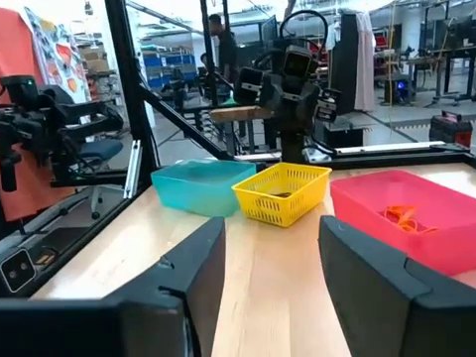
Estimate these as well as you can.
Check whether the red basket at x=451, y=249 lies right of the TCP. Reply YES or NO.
YES
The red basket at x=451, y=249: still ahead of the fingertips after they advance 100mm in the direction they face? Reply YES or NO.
YES
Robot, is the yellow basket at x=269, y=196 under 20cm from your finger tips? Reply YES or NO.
NO
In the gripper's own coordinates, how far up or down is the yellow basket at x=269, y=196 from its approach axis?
down by 142mm
